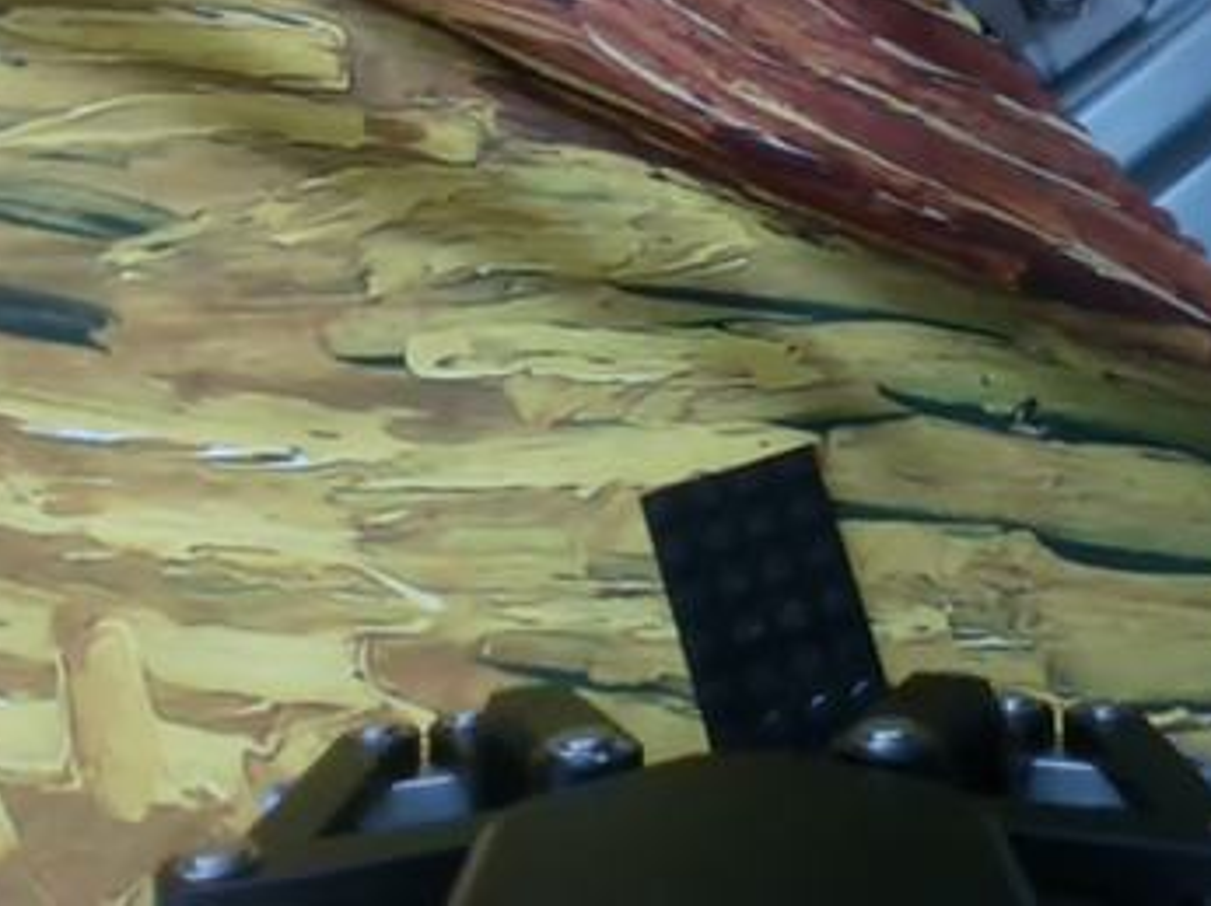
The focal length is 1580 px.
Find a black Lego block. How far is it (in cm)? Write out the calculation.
Location: (761, 585)
Edges: (682, 637), (857, 586)
Apparent span = √((857 - 682)² + (637 - 586)²) = 182 px
Actual span ≈ 3.0 cm
Depth = focal length × actual span / apparent span = 1580 × 3.0 / 182 = 26.0 cm
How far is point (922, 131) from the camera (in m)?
0.285
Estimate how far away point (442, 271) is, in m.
0.270
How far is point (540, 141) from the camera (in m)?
0.262
